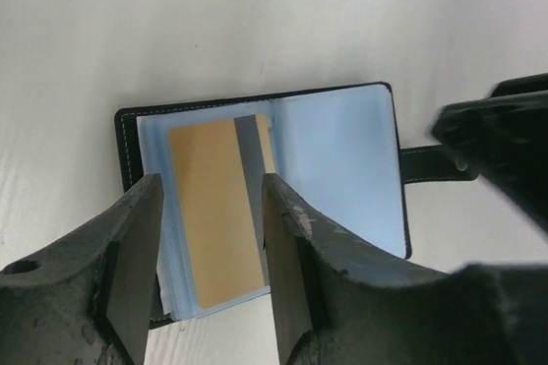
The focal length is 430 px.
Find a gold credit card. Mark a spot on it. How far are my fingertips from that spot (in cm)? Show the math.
Where the fingertips would meet: at (211, 183), depth ≈ 14.9 cm
Gold credit card: at (220, 149), depth ≈ 20.7 cm
Ahead = object depth − fingertip depth = 20.7 − 14.9 = 5.8 cm
Right of the fingertips ≈ 0.4 cm
Down from the fingertips ≈ -0.9 cm
Total distance = √(ahead² + right² + down²) = √(5.8² + 0.4² + (-0.9)²) = 5.9 cm
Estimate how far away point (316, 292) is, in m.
0.067
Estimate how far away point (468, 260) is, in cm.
27.7
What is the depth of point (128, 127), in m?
0.198
